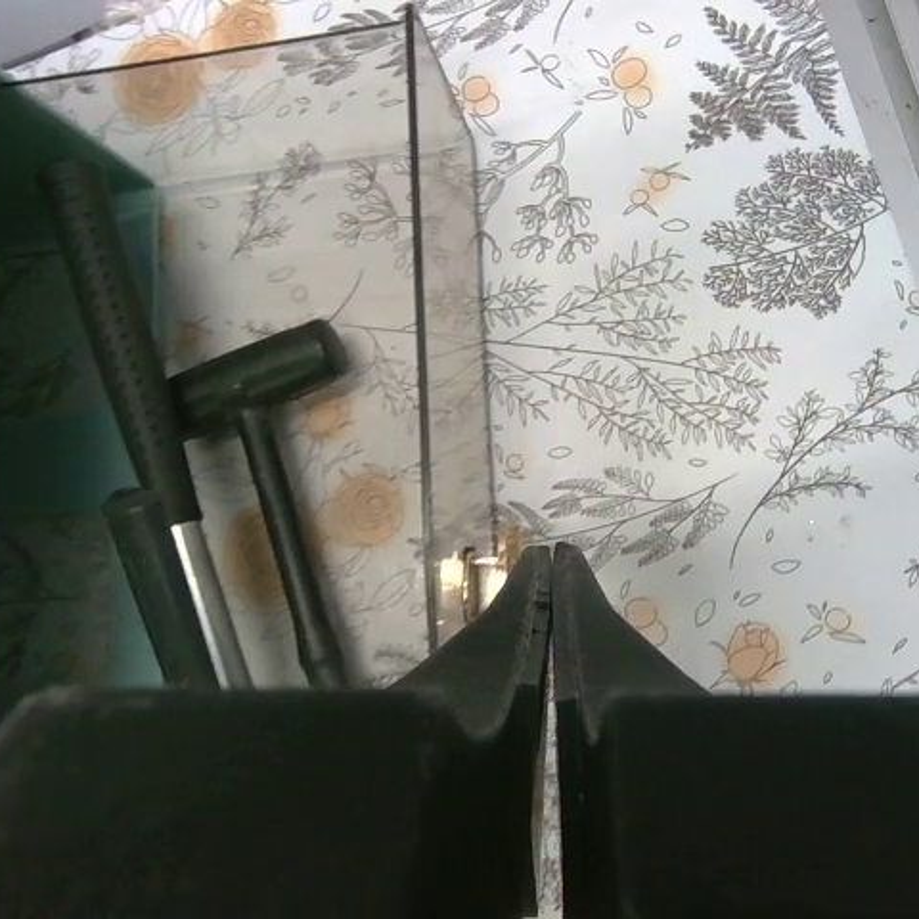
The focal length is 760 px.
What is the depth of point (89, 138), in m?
0.268
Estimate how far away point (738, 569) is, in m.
0.249
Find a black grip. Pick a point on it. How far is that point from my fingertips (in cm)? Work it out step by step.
Where the fingertips would meet: at (552, 564), depth ≈ 14.9 cm
Black grip: at (75, 190), depth ≈ 24.5 cm
Ahead = object depth - fingertip depth = 24.5 - 14.9 = 9.6 cm
Right of the fingertips ≈ -15.8 cm
Down from the fingertips ≈ -11.1 cm
Straight-line distance = √(ahead² + right² + down²) = √(9.6² + (-15.8)² + (-11.1)²) = 21.6 cm
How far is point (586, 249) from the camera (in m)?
0.268
